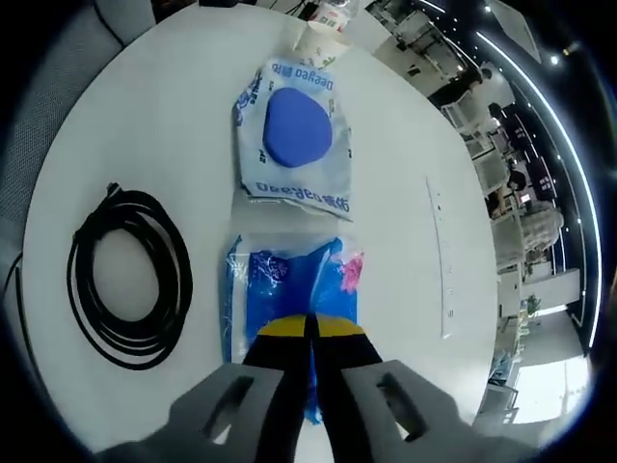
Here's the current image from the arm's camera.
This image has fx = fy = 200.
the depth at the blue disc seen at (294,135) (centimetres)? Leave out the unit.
18.8
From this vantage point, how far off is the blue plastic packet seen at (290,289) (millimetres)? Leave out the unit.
121
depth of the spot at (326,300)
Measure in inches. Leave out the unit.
4.6
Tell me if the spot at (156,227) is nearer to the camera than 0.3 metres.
yes
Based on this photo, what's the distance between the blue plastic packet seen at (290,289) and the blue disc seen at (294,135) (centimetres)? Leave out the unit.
14.6
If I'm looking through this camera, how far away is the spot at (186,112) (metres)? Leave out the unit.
0.148
